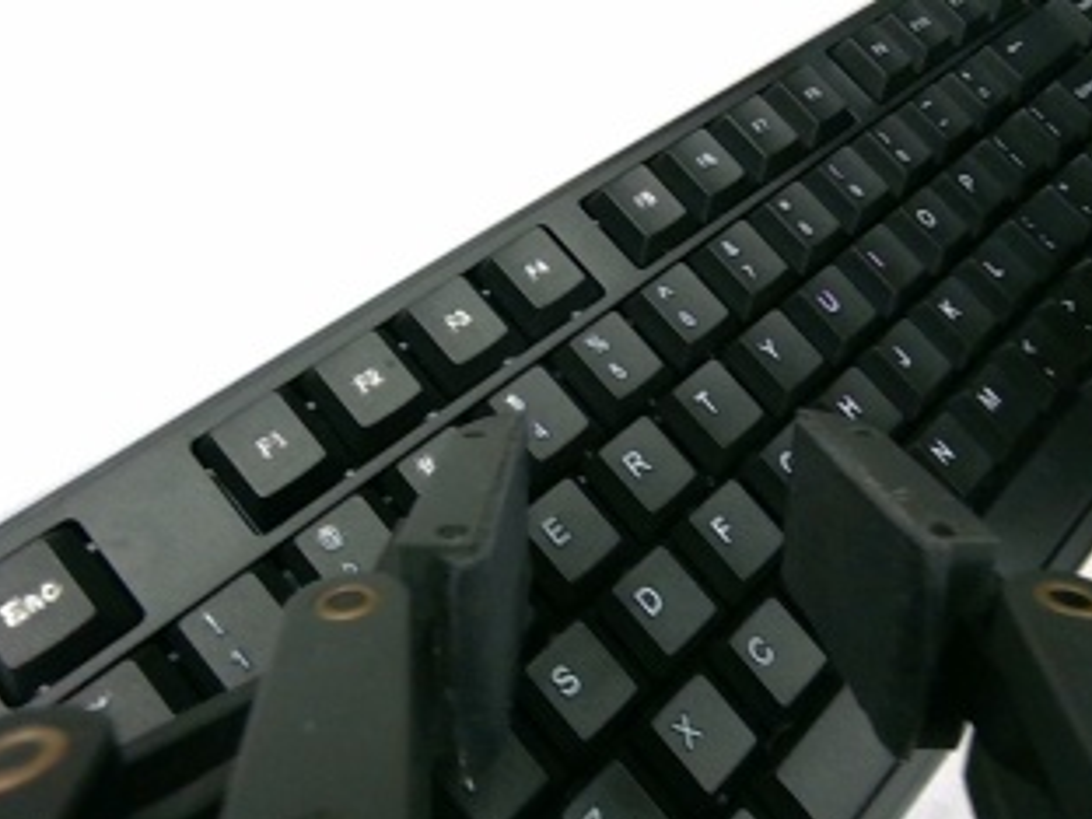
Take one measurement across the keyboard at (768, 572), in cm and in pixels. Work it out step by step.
Physical size: about 12.7 cm
Opposite edges: (546, 201), (904, 798)
Size in pixels = sqrt((904 - 546)^2 + (798 - 201)^2) = 696 px
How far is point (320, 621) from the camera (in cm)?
6.5
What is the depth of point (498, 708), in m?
0.08
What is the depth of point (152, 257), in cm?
15.1
